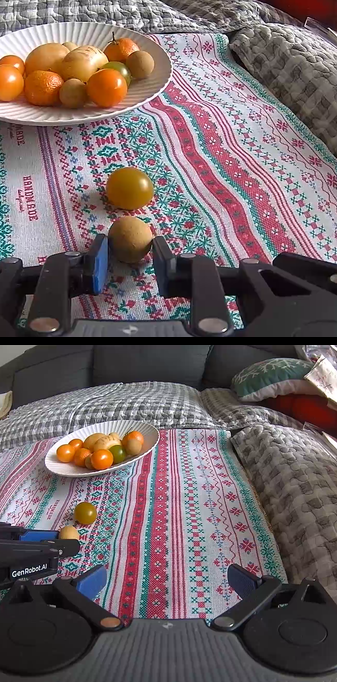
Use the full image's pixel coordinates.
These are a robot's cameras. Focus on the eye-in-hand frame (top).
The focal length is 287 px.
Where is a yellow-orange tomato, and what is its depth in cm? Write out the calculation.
Position in the image: (129, 188)
Edges: (106, 189), (154, 189)
Span in pixels = 154 − 106 = 48 px
Actual span ≈ 3.3 cm
Depth = focal length × actual span / span in pixels = 287 × 3.3 / 48 = 19.7 cm
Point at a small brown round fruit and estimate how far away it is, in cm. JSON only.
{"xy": [130, 239], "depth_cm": 15.2}
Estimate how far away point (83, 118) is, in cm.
20.0
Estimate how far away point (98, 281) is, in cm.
10.5
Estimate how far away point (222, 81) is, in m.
0.33
